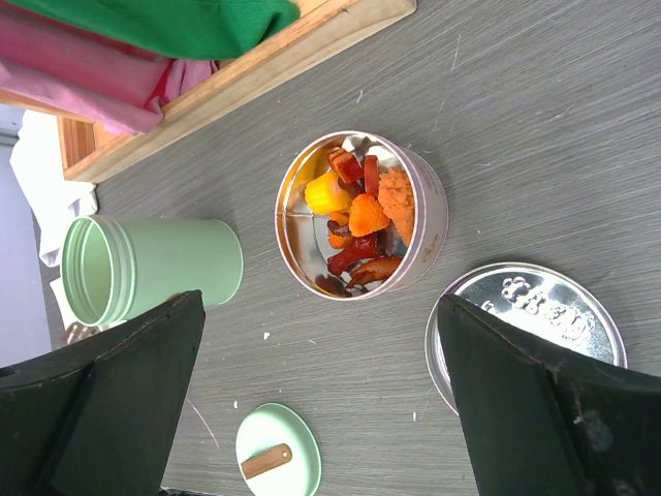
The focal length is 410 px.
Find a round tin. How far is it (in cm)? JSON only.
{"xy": [302, 231], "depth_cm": 38.5}
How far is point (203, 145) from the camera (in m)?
0.51
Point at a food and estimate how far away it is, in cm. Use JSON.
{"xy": [368, 219], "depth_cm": 33.4}
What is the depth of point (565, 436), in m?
0.07
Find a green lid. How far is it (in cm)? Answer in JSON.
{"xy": [274, 424], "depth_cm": 43.0}
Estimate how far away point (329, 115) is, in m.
0.40
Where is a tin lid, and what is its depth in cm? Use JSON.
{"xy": [531, 297], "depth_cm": 30.2}
